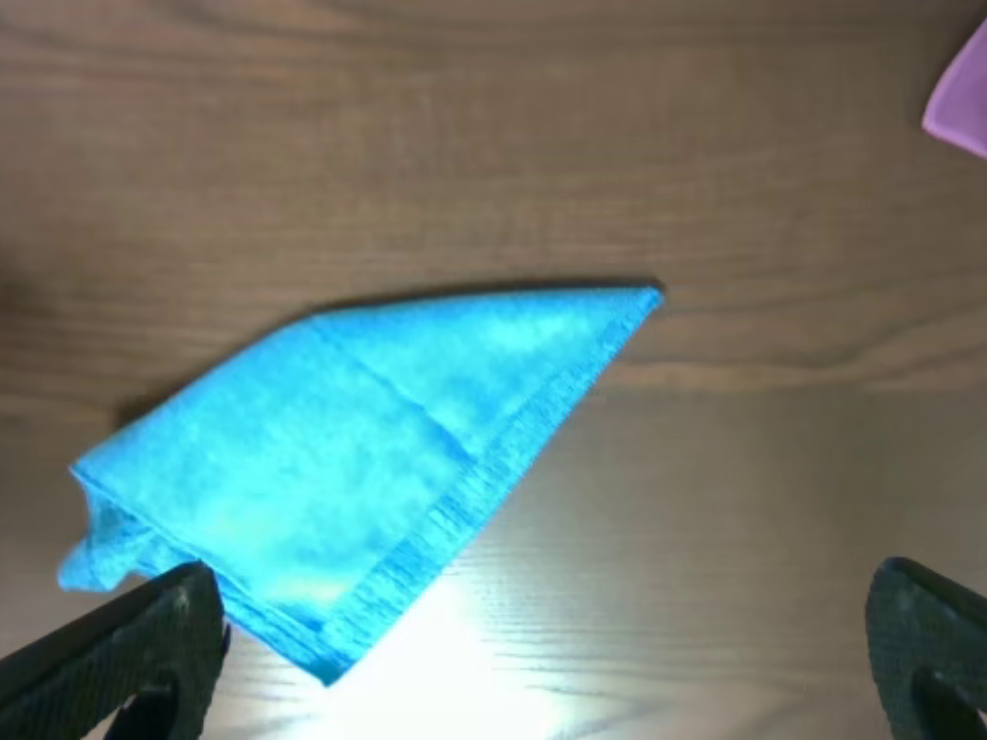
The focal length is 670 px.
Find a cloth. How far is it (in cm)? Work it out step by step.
Position in the image: (319, 471)
Opposite edges: (256, 343), (470, 538)
Apparent size = sqrt((470 - 256)^2 + (538 - 343)^2) = 290 px
Actual size: about 16.6 cm
Depth = focal length * actual size / apparent size = 670 * 16.6 / 290 = 38.4 cm
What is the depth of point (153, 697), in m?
0.082
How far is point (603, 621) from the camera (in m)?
0.389
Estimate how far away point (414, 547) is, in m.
0.386
